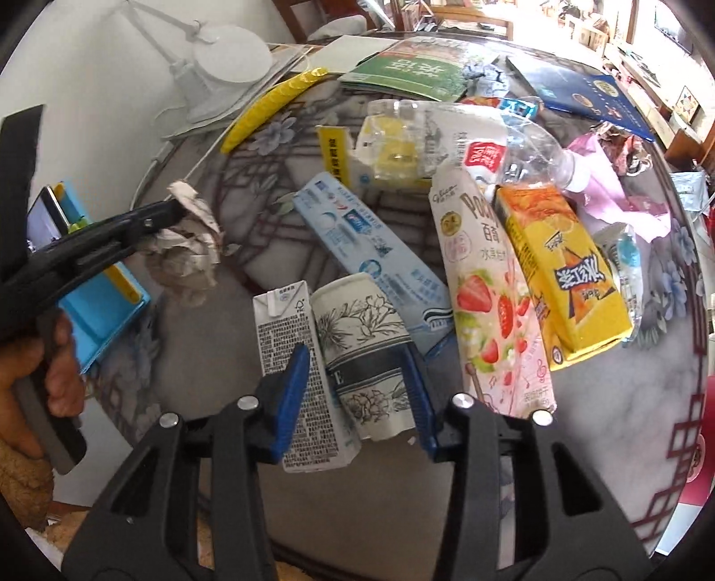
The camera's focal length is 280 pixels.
depth to the surface at column 492, row 195 (cm)	17.9
distance from camera to the surface at column 353, row 316 (cm)	13.9
the surface at column 392, row 71 depth (cm)	32.2
lens-to-surface at column 440, row 284 distance (cm)	15.0
the surface at column 291, row 115 camera depth (cm)	34.1
the surface at column 292, row 501 depth value (cm)	15.6
range to the surface at column 389, row 511 (cm)	14.2
